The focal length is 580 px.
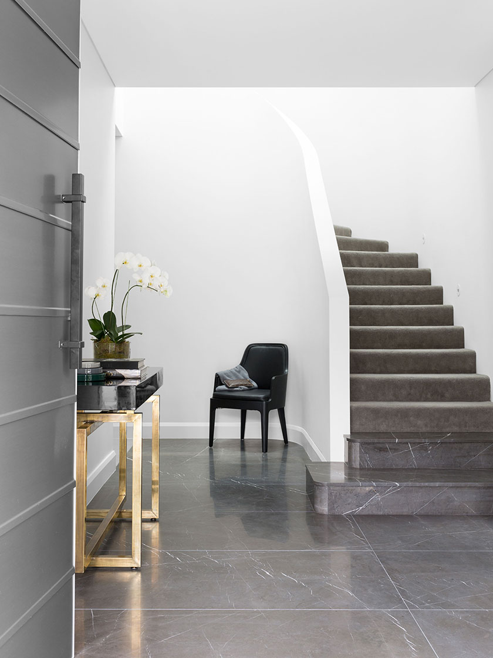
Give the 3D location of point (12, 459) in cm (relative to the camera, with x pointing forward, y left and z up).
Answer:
(139, 57, -31)

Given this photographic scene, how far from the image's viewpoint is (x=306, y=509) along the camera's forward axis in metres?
3.24

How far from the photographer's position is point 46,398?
1567mm

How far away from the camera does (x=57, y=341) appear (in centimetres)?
164

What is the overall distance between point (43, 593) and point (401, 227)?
17.8ft

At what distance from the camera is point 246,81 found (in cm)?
386

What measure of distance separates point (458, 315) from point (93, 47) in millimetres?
3284

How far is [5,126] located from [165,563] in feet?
6.13

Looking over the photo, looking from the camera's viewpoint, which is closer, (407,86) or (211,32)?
(211,32)

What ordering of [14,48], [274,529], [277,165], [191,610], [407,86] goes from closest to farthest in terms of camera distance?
[14,48] < [191,610] < [274,529] < [407,86] < [277,165]

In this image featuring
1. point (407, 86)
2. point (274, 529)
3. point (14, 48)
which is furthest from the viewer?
point (407, 86)

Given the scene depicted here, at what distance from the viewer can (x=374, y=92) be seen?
20.9 ft

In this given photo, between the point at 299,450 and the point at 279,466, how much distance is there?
2.05 feet

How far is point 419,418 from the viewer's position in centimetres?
370

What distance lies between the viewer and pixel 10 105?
139 centimetres

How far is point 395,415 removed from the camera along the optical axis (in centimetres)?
369

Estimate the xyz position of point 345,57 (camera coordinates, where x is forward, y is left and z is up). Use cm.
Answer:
(352, -60, 165)

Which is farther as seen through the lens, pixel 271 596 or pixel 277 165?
pixel 277 165

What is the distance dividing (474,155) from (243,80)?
5.69 ft

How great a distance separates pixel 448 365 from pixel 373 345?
58cm

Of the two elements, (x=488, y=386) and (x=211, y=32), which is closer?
(x=211, y=32)

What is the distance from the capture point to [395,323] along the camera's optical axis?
4.76 m

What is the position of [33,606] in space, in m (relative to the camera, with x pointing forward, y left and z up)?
(1.49, 0.55, -0.72)
